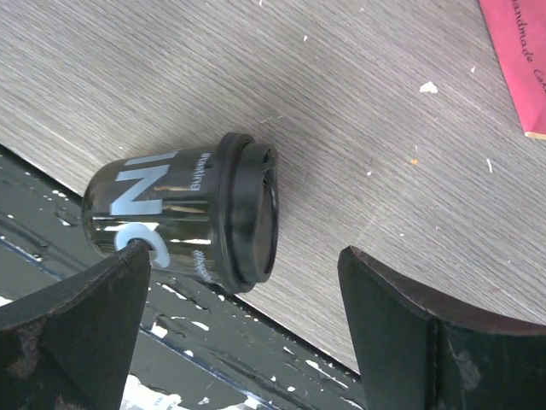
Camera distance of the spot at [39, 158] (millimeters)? 251mm
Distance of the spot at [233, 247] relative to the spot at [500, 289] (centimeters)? 20.9cm
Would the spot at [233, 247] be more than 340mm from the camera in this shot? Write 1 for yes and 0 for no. 0
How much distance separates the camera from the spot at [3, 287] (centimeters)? 27.1cm
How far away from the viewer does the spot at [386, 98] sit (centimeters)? 23.9cm
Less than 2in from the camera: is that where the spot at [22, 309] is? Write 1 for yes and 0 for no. 0
